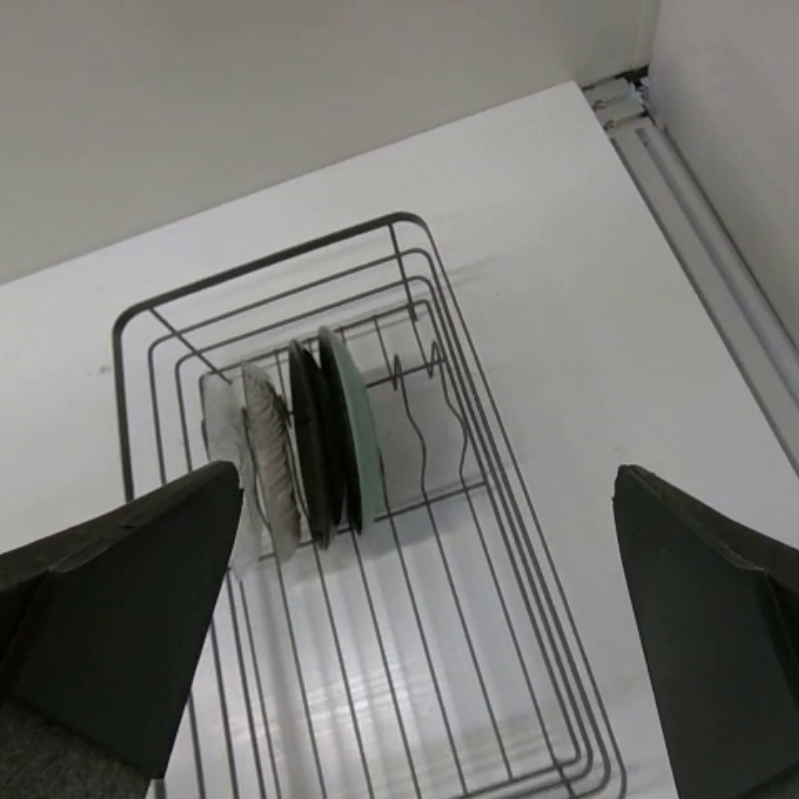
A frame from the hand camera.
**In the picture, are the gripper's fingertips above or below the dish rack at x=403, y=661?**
above

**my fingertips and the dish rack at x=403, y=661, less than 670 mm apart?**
yes

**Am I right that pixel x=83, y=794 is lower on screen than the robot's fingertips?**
yes

